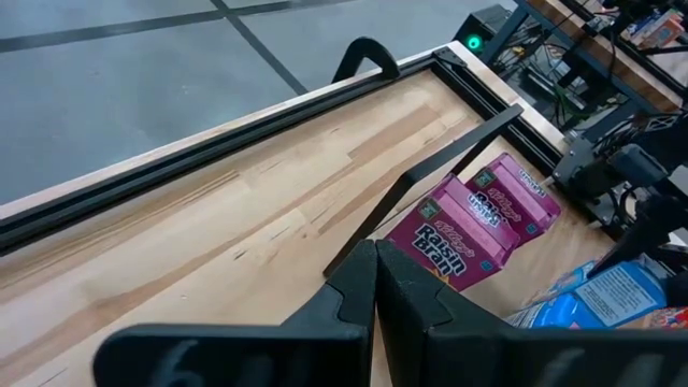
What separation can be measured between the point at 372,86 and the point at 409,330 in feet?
1.806

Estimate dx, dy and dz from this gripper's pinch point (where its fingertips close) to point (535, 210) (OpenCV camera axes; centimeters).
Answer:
(15.1, -0.8, 18.4)

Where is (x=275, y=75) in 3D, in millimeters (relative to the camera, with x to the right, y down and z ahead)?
(-387, -663, 1904)

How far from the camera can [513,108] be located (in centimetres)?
35.1

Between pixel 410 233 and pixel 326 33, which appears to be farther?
pixel 326 33

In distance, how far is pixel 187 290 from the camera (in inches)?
12.59

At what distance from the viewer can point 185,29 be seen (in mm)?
1841

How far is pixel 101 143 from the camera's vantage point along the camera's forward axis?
4.332ft

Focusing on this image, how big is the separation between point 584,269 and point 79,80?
1.824 metres

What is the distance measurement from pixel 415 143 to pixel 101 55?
165.5 centimetres

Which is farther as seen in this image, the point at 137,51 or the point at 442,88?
the point at 137,51

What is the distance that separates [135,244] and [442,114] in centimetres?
51.9

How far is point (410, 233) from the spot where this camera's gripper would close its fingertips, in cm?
18.4

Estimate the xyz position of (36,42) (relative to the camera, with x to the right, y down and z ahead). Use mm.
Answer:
(-1310, -651, 1456)

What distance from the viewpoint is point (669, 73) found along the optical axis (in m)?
1.361

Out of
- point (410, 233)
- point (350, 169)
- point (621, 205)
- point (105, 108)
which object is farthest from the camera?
point (105, 108)

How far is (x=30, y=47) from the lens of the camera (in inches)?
56.46

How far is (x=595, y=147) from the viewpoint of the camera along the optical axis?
69.3cm

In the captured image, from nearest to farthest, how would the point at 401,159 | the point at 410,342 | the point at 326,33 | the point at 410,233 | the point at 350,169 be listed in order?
the point at 410,342, the point at 410,233, the point at 350,169, the point at 401,159, the point at 326,33

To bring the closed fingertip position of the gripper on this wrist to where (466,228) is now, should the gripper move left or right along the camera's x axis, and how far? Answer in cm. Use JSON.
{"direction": "right", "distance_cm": 7.7}

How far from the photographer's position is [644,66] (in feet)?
4.381

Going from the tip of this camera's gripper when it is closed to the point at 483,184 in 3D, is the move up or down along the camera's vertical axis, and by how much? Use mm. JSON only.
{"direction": "up", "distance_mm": 30}

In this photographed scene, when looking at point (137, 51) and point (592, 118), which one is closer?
point (137, 51)

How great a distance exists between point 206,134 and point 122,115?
4.235ft

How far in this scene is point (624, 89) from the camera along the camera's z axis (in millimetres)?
1307

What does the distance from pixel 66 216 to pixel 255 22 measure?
2.112 metres

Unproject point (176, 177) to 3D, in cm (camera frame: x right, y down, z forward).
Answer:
(-18.3, -2.0, 37.4)
